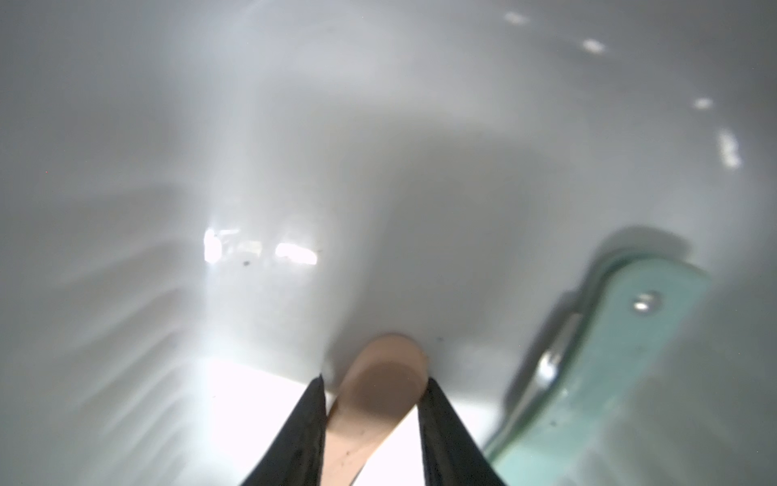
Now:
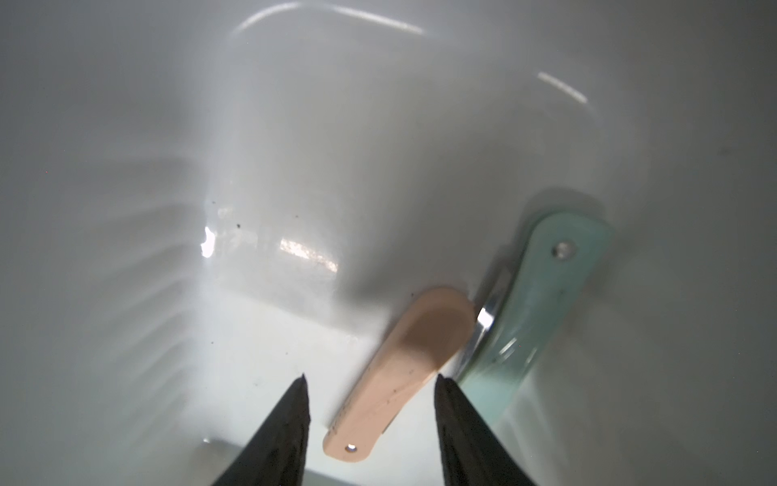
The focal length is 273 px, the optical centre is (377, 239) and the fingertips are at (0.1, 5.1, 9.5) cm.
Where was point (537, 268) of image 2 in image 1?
[612, 323]
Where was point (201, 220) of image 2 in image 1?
[197, 254]
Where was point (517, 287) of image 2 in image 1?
[589, 345]
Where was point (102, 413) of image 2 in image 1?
out of view
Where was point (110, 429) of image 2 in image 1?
out of view
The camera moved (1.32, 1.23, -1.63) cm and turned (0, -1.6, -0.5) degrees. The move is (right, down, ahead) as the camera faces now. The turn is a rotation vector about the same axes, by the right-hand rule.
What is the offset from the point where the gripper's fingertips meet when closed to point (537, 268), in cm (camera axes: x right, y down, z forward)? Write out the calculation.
Same point in image 1: (612, 323)
Lens distortion: small
With the camera's turn undone = (612, 323) rotated by (0, 1.6, 0.5) degrees = (625, 327)
Parallax in x = 625 - 537 = 88 px
Pixels from centre = 625 - 377 = 248 px
Depth = (focal length * move right - pixels from centre * move ahead) / parallax = (273 * 1.32 - 248 * (-1.63)) / 88 = (360.36 - (-404.24)) / 88 = 764.6 / 88 = 8.7 cm
Right of the camera = (x - centre x) * depth / focal length = (537 - 377) * 8.7 / 273 = 5.1 cm
Down from the camera = (y - centre y) * depth / focal length = (268 - 239) * 8.7 / 273 = 0.9 cm
Offset = (right, down, depth) - fingertips = (5.1, 0.9, 8.7) - (0.1, 5.1, 9.5) = (5.0, -4.2, -0.8) cm
Between the fingers? no
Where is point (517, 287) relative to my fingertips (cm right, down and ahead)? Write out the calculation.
Same point in image 1: (589, 345)
Lens distortion: small
With the camera's turn undone = (589, 345) rotated by (0, 1.6, 0.5) degrees = (601, 349)
Parallax in x = 601 - 517 = 84 px
Pixels from centre = 601 - 377 = 224 px
Depth = (focal length * move right - pixels from centre * move ahead) / parallax = (273 * 1.32 - 224 * (-1.63)) / 84 = (360.36 - (-365.12)) / 84 = 725.48 / 84 = 8.6 cm
Right of the camera = (x - centre x) * depth / focal length = (517 - 377) * 8.6 / 273 = 4.4 cm
Down from the camera = (y - centre y) * depth / focal length = (287 - 239) * 8.6 / 273 = 1.5 cm
Offset = (right, down, depth) - fingertips = (4.4, 1.5, 8.6) - (0.1, 5.1, 9.5) = (4.3, -3.6, -0.9) cm
Between the fingers? no
